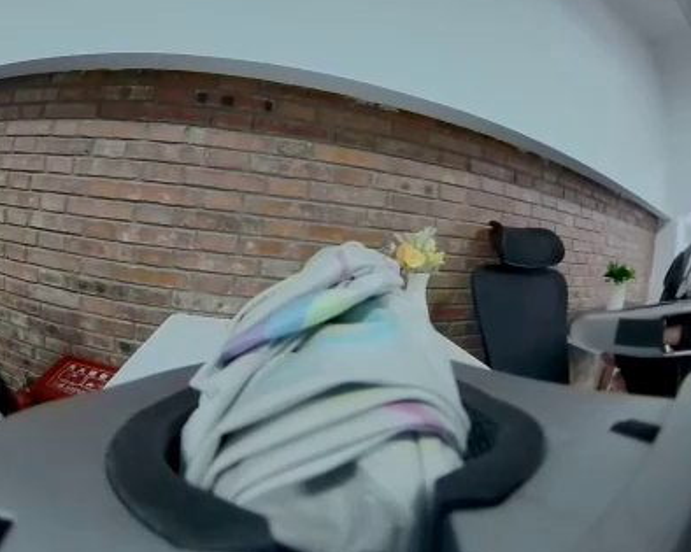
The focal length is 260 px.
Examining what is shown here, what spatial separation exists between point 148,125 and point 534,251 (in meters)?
1.309

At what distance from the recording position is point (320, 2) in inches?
18.74

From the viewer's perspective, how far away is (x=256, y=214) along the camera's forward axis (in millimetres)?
701

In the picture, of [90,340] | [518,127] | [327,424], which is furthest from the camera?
[518,127]

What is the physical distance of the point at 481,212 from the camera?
904mm

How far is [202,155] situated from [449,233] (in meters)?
0.824

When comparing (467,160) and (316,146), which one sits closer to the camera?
(316,146)

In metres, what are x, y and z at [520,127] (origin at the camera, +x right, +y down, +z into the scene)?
(0.608, -0.480, 0.728)

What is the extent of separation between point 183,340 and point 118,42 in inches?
30.94

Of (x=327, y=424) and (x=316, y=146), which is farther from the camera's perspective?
(x=316, y=146)

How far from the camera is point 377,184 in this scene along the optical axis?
776mm

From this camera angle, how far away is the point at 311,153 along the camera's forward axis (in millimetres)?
702

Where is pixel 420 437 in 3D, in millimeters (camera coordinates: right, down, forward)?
(23, 50, 77)

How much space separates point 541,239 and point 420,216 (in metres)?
0.482

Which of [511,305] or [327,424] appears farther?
[511,305]

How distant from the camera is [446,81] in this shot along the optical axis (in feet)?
2.040

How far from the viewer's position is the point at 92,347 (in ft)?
2.129

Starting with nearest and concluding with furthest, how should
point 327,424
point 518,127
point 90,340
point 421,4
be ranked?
point 327,424, point 421,4, point 90,340, point 518,127

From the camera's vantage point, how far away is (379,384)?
0.077m

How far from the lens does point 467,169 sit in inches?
33.54

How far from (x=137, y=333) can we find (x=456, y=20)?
141.9cm

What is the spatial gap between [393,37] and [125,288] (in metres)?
1.067

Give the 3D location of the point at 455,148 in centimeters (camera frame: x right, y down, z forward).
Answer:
(39.1, -43.3, 82.2)
